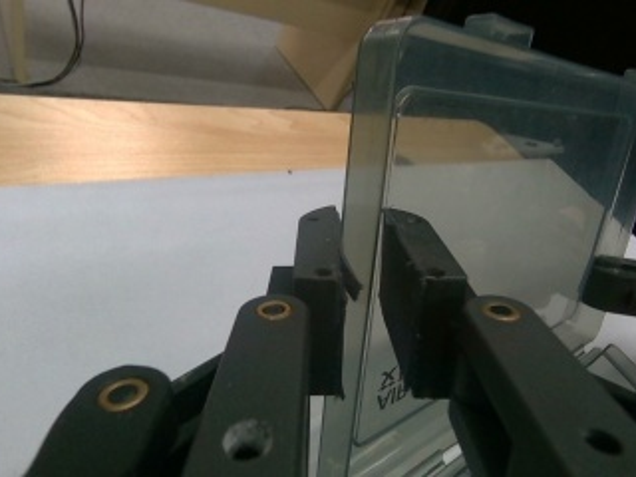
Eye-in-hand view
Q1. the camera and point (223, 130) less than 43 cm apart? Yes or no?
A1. yes

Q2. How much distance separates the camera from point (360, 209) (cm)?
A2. around 9.9 cm

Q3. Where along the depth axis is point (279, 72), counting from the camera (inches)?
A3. around 77.6 in

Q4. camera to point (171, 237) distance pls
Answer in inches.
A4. around 8.5 in

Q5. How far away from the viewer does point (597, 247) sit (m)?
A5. around 0.231 m

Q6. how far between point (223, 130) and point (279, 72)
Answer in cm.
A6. around 177.4 cm

